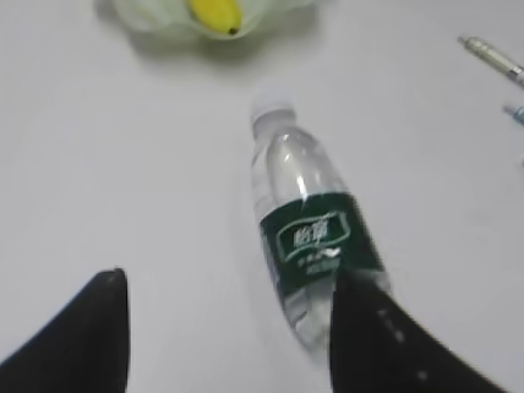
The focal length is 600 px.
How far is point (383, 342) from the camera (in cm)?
8.9
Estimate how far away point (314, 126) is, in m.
0.458
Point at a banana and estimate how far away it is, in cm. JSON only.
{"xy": [216, 7], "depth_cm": 46.1}
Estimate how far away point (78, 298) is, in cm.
10.2
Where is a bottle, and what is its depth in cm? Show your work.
Location: (314, 229)
Edges: (262, 238), (354, 199)
Size in pixels = √((354 - 262)² + (238 - 199)²) = 100 px
Real size ≈ 6.3 cm
Depth = focal length · real size / size in pixels = 600 · 6.3 / 100 = 37.8 cm
